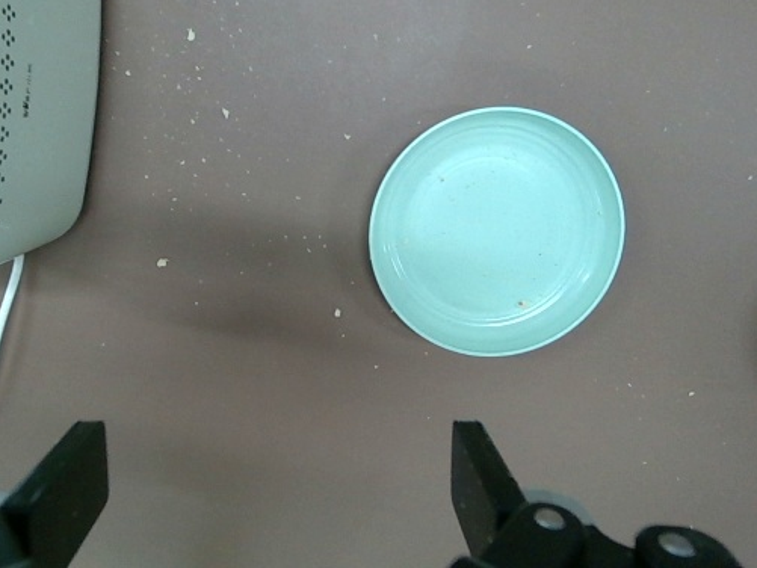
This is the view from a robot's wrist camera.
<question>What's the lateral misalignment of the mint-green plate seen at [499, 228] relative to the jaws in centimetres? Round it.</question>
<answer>16 to the right</answer>
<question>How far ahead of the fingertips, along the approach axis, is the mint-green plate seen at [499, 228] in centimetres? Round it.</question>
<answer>31</answer>
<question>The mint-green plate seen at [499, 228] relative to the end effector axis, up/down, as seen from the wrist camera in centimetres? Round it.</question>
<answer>2 up</answer>
